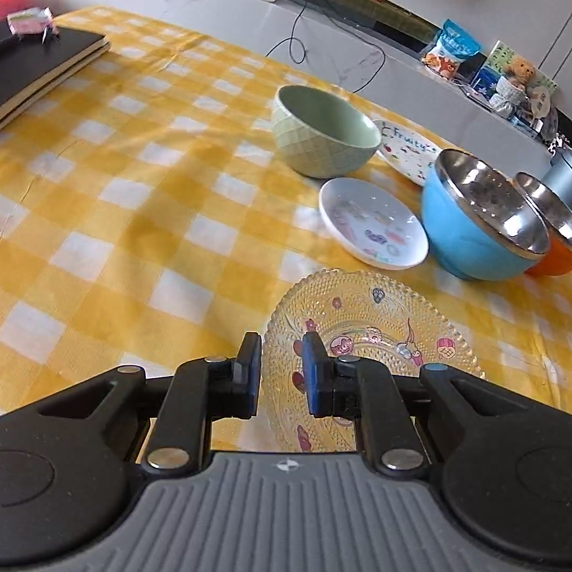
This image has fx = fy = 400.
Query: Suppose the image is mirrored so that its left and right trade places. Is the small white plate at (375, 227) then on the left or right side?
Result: Left
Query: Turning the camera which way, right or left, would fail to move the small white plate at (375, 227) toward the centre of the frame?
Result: Left
